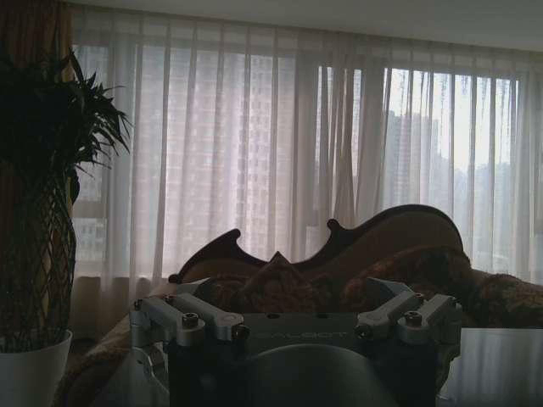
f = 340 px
1. Which lies at the greater depth: the spot at pixel (x=47, y=30) or the spot at pixel (x=535, y=131)?
The spot at pixel (x=535, y=131) is more distant.
2. Camera-to-spot at pixel (x=260, y=69) range, in meters?
I'd estimate 2.43m.
3. depth from camera for the spot at pixel (x=221, y=85)
[meters]
Maybe 2.40m.
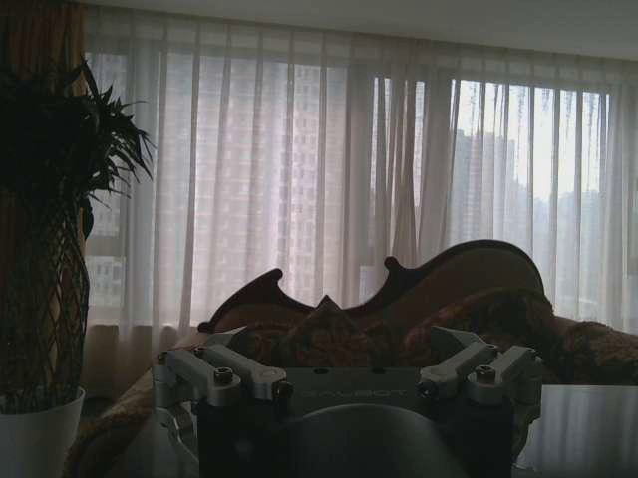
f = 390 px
4. Camera-to-spot at pixel (x=568, y=221) range, in meters?
I'd estimate 2.60m.
5. depth from camera for the spot at pixel (x=467, y=101)
[meters]
Maybe 2.56m.
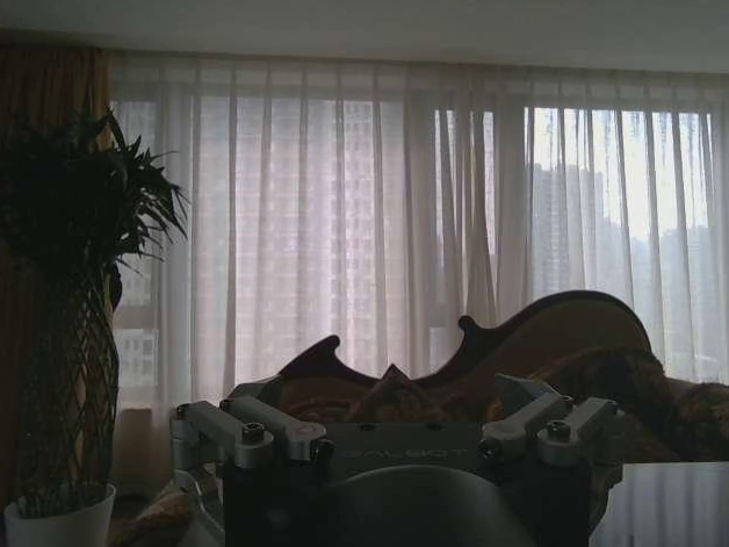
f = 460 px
6. Camera-to-spot at pixel (x=239, y=164) range, in meters?
I'd estimate 2.43m.
7. depth from camera for the spot at pixel (x=705, y=450)
[meters]
Maybe 1.39m.
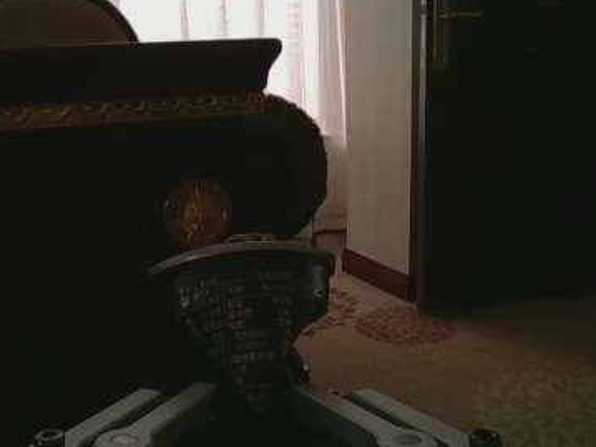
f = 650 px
8. Camera-to-spot at pixel (x=502, y=5) range, in meters?
I'd estimate 1.97m.
9. depth from camera for the spot at pixel (x=573, y=63)
[meters]
Maybe 2.08m.
